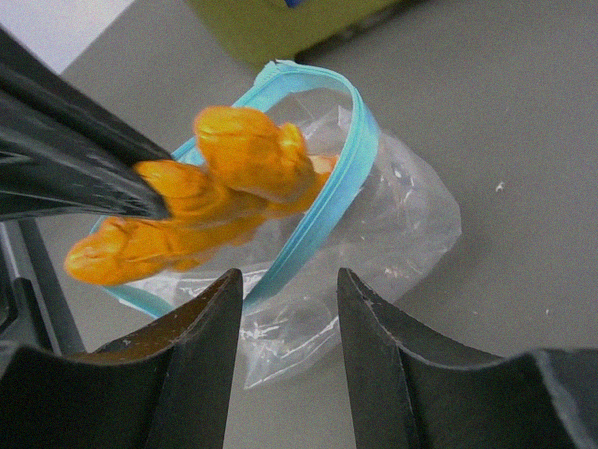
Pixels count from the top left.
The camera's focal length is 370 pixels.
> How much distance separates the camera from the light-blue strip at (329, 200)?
About 124 millimeters.
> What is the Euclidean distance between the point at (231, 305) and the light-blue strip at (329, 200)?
About 47 millimeters.
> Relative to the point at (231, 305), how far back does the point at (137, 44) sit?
About 370 millimeters.
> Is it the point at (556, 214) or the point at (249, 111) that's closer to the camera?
The point at (249, 111).
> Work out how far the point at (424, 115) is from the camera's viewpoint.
About 267 millimeters.
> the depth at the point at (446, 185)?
About 239 millimeters.
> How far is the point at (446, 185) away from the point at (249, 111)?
About 175 millimeters.
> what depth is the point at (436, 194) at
About 228 millimeters.
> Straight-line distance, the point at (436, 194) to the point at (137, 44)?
About 458 millimeters.
